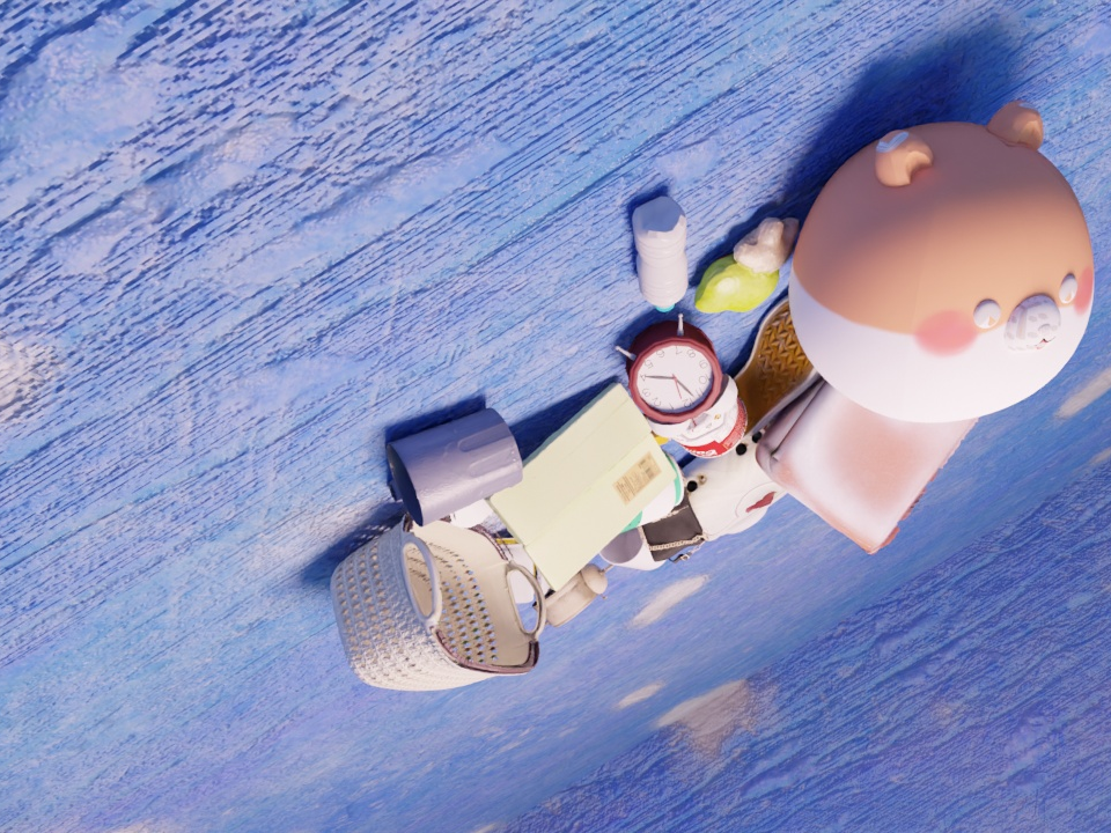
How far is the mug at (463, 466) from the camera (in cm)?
101.2
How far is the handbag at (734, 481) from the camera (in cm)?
139.2
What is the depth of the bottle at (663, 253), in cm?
91.4
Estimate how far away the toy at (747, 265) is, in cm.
100.0
